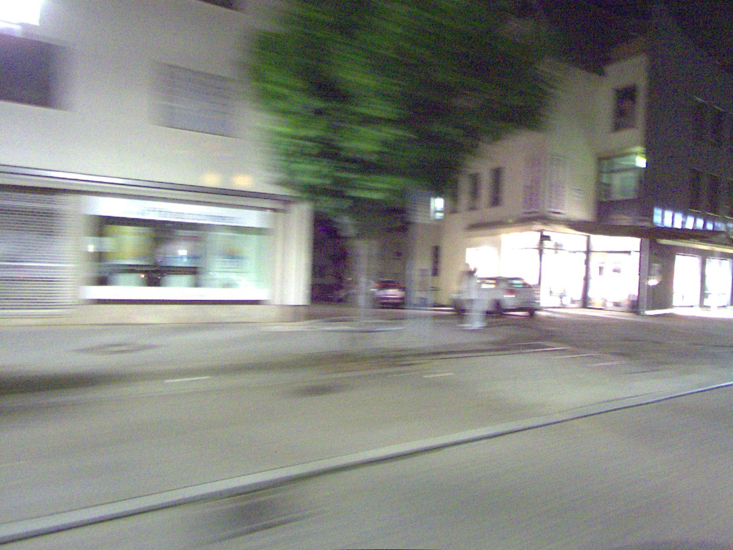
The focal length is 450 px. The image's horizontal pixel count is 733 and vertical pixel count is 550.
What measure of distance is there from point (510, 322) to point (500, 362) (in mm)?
5578

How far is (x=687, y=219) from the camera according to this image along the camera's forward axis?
64.2 feet

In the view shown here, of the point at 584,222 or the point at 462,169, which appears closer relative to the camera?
the point at 462,169

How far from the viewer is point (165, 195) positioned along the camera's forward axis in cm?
1066

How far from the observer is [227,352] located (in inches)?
291

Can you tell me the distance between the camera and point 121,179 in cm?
1010

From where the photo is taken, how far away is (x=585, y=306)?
18774 millimetres

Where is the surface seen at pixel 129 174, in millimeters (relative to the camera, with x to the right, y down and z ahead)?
(-5216, -2132, 10284)

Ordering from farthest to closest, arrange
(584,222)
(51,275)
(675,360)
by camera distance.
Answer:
(584,222), (51,275), (675,360)

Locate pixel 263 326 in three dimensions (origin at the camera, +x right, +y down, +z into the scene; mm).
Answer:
(-2302, 1099, 10214)

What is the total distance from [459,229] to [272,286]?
14805mm

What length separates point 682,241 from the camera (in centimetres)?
1810

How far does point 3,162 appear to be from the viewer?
365 inches

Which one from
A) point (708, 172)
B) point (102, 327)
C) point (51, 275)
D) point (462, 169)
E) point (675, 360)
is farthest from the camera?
point (708, 172)

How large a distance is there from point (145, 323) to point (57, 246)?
343 cm

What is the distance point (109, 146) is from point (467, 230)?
54.9ft

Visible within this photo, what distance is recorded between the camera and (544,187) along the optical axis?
18.7 metres

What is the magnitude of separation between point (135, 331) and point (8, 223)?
12.0 feet

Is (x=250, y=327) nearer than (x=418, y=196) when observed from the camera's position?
No

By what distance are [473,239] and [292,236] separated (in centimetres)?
1347

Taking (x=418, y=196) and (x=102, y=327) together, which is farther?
(x=102, y=327)

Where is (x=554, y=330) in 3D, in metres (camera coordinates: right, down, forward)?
(4.72, 1.35, 11.09)

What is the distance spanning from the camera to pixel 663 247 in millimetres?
18587
